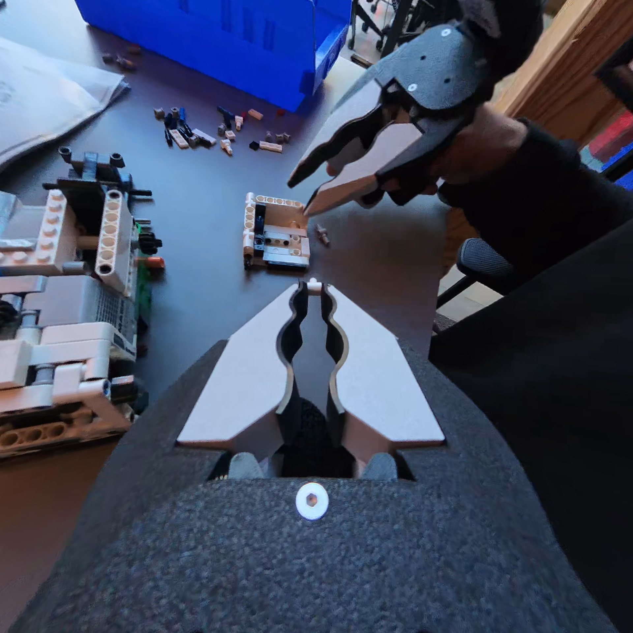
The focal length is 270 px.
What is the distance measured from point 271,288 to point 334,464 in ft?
0.442

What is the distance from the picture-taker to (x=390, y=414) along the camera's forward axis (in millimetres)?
70

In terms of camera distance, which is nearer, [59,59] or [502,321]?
[502,321]

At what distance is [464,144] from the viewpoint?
0.722 ft

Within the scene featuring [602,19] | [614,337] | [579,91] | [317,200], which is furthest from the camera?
[579,91]

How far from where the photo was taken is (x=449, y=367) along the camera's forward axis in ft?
0.800

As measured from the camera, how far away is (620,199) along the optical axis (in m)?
0.249

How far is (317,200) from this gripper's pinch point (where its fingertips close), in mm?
104

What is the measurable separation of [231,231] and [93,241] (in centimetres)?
10.4

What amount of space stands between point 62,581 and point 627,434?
0.223 m

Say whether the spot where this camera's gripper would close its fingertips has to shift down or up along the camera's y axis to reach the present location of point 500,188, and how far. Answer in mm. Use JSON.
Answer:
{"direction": "up", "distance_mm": 108}

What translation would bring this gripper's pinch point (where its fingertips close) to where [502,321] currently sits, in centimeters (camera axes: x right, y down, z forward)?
(16.2, 1.9, 7.9)

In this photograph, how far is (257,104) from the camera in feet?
1.081

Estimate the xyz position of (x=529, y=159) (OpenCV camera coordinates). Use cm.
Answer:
(19.0, -14.0, 23.6)

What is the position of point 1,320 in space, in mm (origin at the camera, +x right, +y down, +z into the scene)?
(-118, 2, 99)

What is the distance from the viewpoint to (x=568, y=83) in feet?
1.584

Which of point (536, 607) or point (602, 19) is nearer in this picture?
point (536, 607)

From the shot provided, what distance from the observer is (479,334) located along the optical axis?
0.246m

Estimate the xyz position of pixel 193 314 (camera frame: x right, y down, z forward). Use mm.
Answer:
(-89, -1, 191)

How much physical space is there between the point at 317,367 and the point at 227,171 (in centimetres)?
21.4

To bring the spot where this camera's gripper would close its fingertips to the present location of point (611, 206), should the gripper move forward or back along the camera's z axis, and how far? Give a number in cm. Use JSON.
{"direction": "forward", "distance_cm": 9.5}

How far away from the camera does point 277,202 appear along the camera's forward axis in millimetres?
230

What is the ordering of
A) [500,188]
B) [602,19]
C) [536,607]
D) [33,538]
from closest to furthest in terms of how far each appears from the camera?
1. [536,607]
2. [33,538]
3. [500,188]
4. [602,19]

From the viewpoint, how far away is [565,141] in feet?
0.797

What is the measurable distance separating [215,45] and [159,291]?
30.4 centimetres

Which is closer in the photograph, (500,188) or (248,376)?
(248,376)

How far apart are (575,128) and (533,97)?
0.106 meters
